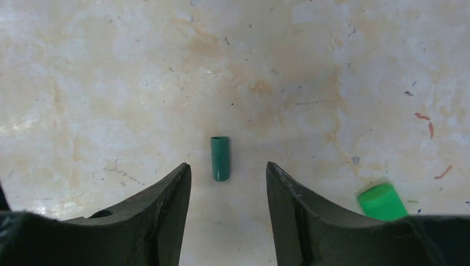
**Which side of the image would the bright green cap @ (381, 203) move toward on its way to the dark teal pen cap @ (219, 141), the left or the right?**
left

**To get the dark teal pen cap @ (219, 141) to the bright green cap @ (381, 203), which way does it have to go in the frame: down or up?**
down

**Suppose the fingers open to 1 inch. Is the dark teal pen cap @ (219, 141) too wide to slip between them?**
No

